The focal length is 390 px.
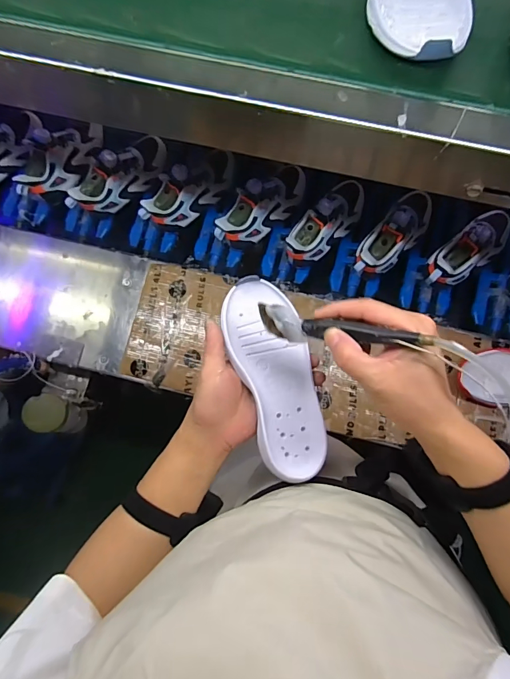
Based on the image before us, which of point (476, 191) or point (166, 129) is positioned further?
point (166, 129)

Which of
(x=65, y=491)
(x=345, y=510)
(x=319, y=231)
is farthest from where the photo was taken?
(x=65, y=491)

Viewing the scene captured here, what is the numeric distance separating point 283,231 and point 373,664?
69.4cm

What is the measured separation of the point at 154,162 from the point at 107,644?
0.777 m

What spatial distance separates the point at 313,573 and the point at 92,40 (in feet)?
1.638

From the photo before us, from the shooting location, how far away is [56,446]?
120.0 cm

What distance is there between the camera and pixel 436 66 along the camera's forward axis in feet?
1.207

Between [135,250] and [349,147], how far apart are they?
1.454 feet

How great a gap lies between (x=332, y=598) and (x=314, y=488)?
16.0cm

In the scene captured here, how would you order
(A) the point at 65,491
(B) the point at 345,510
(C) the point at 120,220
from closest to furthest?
(B) the point at 345,510
(C) the point at 120,220
(A) the point at 65,491

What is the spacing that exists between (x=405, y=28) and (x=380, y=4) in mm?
33

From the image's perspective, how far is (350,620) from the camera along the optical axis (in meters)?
0.216

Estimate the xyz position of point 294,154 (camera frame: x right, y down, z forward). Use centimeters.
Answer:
(7.8, -34.2, 76.3)

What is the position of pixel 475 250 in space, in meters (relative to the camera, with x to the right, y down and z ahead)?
(0.369, -0.146, 0.646)

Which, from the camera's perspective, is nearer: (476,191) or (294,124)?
(476,191)

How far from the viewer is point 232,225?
2.344 ft

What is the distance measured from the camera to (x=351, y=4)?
391 millimetres

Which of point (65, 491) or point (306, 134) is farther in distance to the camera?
point (65, 491)

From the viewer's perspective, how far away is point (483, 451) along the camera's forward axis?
291 millimetres

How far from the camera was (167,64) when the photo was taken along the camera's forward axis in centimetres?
39.2

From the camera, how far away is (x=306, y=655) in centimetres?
19.6

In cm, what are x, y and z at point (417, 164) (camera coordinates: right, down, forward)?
(29.5, -31.1, 72.0)

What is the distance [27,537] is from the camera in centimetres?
120.0
